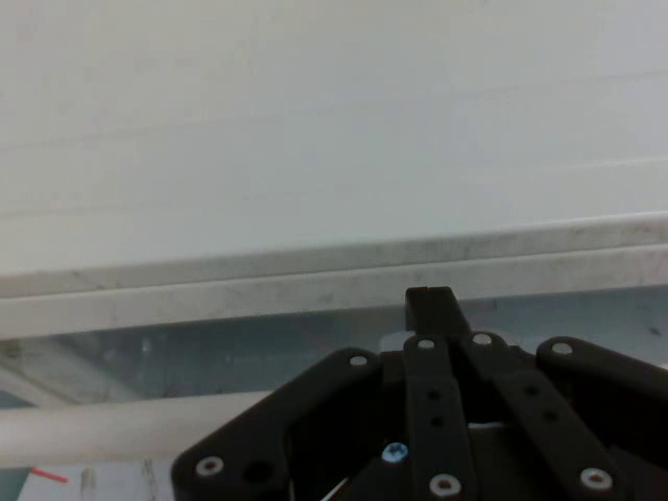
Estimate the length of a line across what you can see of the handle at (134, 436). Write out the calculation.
Physical span: about 1.6 cm
Edge pixels: (132, 403), (136, 457)
Apparent span = sqrt((136 - 132)^2 + (457 - 403)^2) = 54 px
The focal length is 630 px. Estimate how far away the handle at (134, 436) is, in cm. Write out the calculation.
Depth = focal length * physical span / apparent span = 630 * 1.6 / 54 = 18.7 cm
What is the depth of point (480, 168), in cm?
20.4
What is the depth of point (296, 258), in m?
0.20
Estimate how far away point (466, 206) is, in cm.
19.9
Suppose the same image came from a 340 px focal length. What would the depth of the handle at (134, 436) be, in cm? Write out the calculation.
Depth = focal length * physical span / apparent span = 340 * 1.6 / 54 = 10.1 cm
